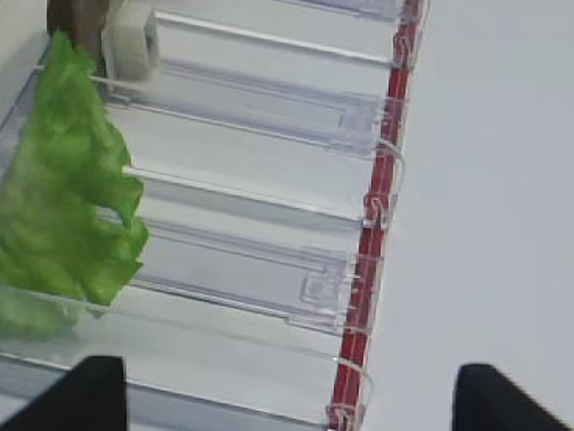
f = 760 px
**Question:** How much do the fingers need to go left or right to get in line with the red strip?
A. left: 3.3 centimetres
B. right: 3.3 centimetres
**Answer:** B

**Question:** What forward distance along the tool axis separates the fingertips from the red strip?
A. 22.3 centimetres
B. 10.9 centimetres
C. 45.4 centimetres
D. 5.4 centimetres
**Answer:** A

